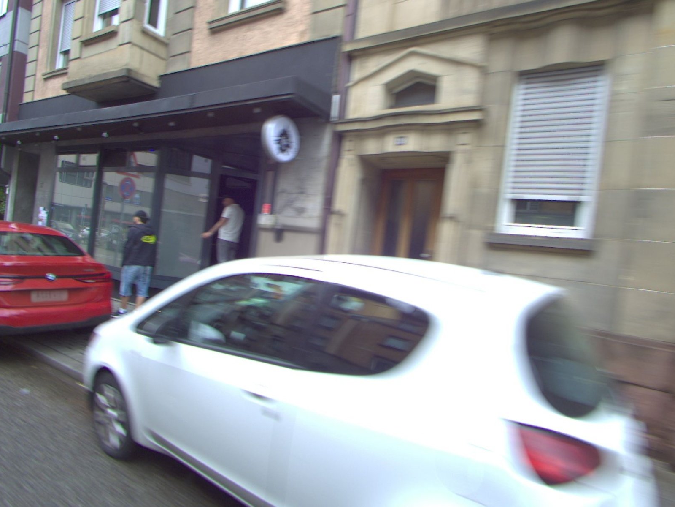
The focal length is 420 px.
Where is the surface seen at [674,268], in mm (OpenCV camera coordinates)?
(2992, 132, 3613)

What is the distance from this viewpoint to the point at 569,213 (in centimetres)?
462

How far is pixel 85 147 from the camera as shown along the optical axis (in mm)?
9502

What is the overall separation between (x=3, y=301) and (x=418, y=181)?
201 inches

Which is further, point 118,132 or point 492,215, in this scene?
point 118,132

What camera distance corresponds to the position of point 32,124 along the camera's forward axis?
30.0 ft

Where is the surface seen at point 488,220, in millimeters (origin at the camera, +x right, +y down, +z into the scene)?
(1693, -351, 4625)

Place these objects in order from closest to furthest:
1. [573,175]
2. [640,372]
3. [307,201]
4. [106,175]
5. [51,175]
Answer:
[640,372] → [573,175] → [307,201] → [106,175] → [51,175]

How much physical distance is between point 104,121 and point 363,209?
5.03m

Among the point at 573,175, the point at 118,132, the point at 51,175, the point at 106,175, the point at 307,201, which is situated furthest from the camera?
the point at 51,175

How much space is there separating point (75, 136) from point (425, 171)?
26.1ft

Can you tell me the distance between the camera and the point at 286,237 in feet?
18.7

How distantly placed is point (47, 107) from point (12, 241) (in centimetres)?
746

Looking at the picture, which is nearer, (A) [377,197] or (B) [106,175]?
(A) [377,197]

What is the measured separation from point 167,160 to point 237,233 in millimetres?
1917

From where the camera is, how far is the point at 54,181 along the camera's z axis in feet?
33.5

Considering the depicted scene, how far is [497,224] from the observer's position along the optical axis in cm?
462

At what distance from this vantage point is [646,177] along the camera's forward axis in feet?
12.4

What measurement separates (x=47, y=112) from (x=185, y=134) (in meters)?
5.61

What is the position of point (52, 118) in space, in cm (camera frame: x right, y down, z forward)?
(-577, -262, 868)

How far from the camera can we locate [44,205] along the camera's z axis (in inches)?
411

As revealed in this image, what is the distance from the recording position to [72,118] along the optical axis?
8140 millimetres

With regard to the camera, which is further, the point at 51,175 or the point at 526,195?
the point at 51,175
